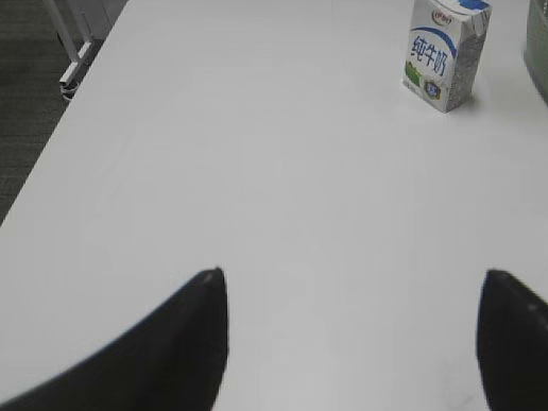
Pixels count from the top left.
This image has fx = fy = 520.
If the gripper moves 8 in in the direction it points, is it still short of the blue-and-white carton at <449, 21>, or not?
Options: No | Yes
Yes
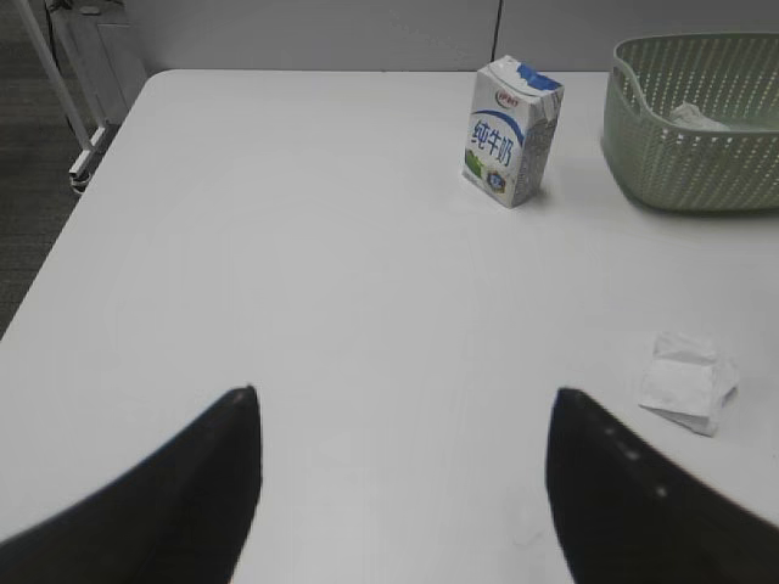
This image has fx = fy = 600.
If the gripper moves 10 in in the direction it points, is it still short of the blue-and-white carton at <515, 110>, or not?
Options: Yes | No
Yes
